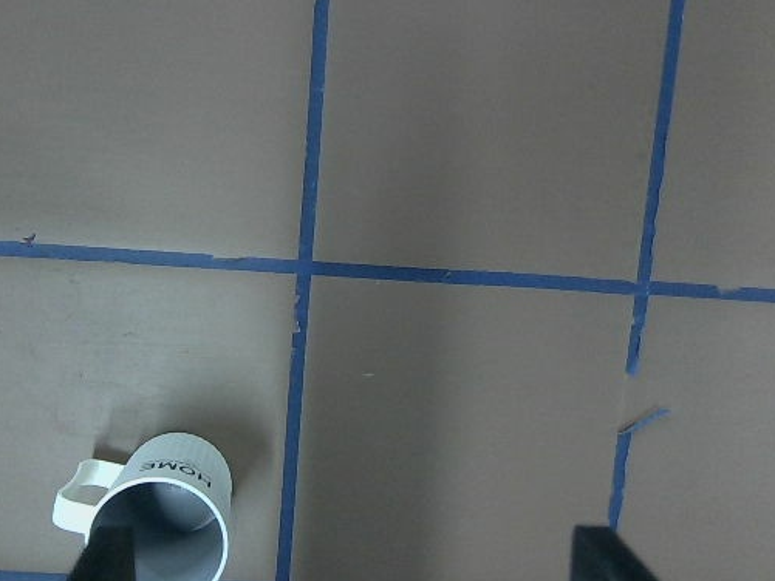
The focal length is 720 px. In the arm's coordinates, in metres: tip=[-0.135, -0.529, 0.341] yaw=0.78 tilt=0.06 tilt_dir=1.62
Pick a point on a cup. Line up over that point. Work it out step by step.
Cup: at (161, 499)
Spot straight below the gripper: (294, 335)
Gap right in the image ≈ -0.097 m
Gap up in the image ≈ -0.116 m
Image right, in the arm's axes = (cos(yaw), sin(yaw)) = (cos(0.78), sin(0.78)) = (0.711, 0.703)
Image up, in the arm's axes = (-sin(yaw), cos(yaw)) = (-0.703, 0.711)
Move = gap right × image right + gap up × image up = -0.097 × (0.711, 0.703) + (-0.116) × (-0.703, 0.711) = (0.013, -0.151) m
New position = tip + move = (-0.135, -0.529) + (0.013, -0.151) = (-0.122, -0.680) m
Distance to move = √(0.013² + (-0.151)²) = 0.152 m
Already lined up (within 0.02 m)? 0.152 ≥ 0.02, so no
